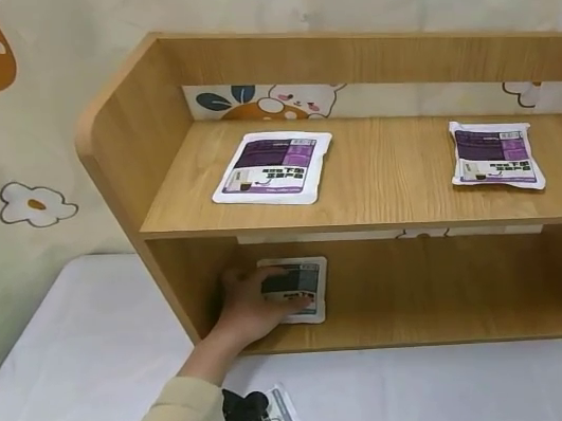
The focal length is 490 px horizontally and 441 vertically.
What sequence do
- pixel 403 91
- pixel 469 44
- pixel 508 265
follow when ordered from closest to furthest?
pixel 469 44
pixel 403 91
pixel 508 265

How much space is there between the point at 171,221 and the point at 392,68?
282 mm

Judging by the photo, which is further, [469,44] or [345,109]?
[345,109]

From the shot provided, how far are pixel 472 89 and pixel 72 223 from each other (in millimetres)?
610

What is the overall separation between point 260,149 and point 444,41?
0.24 metres

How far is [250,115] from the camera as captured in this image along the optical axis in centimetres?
62.0

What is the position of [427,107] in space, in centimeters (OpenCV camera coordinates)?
(17.3, -14.0, 57.6)

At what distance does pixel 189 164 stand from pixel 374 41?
24.2 centimetres

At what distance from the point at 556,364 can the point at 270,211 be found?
41.6 centimetres

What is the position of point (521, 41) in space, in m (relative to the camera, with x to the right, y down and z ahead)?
(0.251, -0.203, 0.478)

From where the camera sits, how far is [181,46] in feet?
1.79

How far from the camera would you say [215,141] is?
1.949 ft

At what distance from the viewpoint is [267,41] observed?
0.54m

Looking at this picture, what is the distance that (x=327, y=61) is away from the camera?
1.759ft

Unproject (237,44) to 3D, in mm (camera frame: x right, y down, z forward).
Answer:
(-44, -195, 542)

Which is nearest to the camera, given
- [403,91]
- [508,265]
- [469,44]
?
[469,44]

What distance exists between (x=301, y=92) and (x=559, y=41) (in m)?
0.30

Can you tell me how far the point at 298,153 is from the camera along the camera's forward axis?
535 millimetres

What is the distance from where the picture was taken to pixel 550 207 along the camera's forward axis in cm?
43.5

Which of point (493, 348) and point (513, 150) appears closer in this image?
point (513, 150)

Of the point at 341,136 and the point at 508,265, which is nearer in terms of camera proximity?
the point at 341,136

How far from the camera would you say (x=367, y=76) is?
0.54 meters

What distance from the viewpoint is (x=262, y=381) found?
0.63 meters
